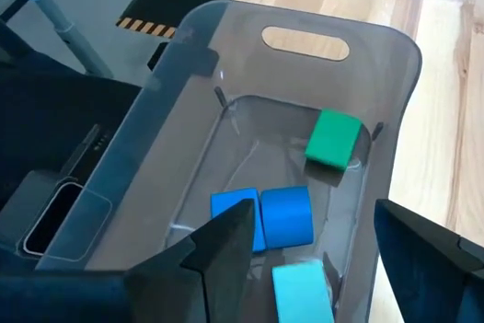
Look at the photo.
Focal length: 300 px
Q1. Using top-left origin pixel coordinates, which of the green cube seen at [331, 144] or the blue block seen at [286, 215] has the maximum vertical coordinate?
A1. The blue block

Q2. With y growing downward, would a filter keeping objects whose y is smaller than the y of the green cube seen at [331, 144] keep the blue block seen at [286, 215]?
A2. No

